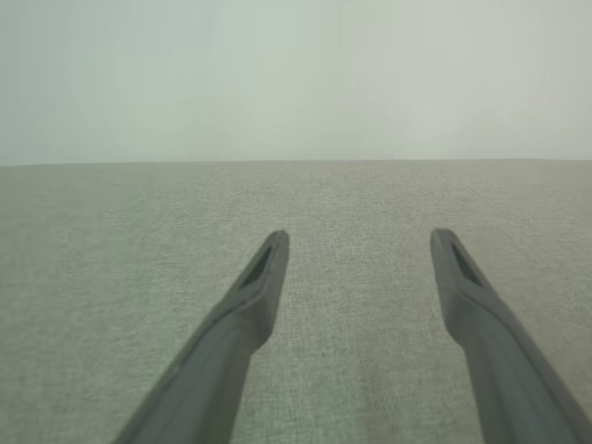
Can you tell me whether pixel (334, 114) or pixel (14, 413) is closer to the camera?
pixel (14, 413)

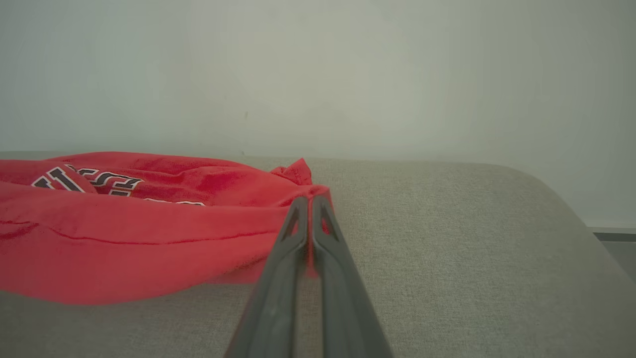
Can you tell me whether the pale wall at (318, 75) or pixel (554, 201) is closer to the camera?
pixel (554, 201)

